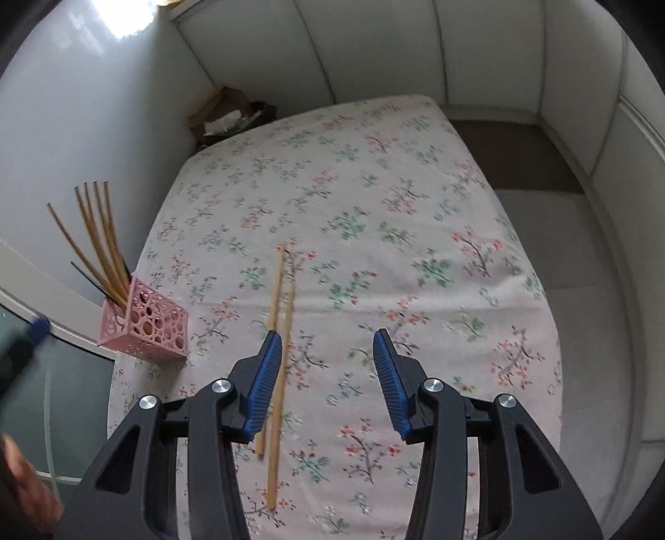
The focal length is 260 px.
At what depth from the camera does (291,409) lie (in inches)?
8.45

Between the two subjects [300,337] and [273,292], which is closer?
[300,337]

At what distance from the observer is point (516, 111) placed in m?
0.619

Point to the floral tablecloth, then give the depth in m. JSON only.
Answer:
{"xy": [395, 208], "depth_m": 0.281}

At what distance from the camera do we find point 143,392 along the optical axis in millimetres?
267

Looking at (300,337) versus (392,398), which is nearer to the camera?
(392,398)

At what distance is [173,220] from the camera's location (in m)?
0.411

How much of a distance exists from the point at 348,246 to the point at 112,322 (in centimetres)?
30.7

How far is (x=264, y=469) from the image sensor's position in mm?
190

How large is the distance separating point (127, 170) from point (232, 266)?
466 mm

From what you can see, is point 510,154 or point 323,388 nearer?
point 323,388

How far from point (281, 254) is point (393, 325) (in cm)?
15.5

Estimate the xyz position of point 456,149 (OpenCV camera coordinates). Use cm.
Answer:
(17.9, -17.6, 29.3)

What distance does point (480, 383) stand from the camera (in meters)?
0.173

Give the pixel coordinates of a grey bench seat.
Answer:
[582, 258]

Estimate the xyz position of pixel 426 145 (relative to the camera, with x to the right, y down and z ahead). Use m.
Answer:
(0.139, -0.184, 0.310)

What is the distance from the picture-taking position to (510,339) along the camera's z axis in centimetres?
17.9

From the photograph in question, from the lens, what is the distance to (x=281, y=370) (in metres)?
0.236

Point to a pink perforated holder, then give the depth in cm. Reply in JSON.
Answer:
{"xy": [146, 326], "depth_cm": 23.0}

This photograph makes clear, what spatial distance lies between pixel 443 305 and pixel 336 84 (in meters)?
0.827
